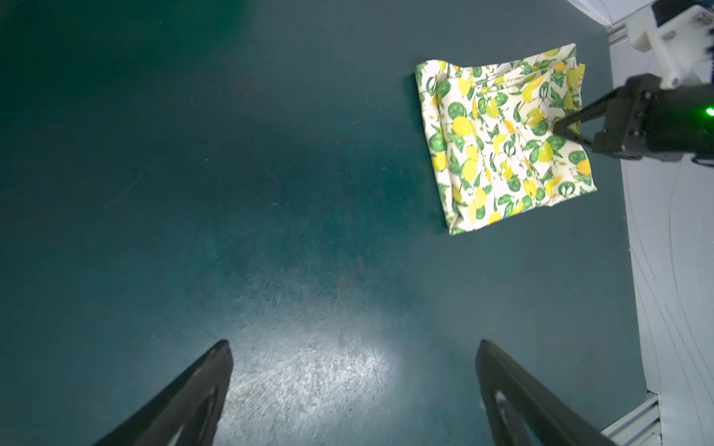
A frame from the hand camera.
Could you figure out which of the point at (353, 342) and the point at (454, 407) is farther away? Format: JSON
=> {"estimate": "point at (454, 407)"}
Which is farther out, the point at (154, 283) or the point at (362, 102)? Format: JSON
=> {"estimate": "point at (362, 102)"}
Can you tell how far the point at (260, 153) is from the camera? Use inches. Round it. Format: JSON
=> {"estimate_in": 8}
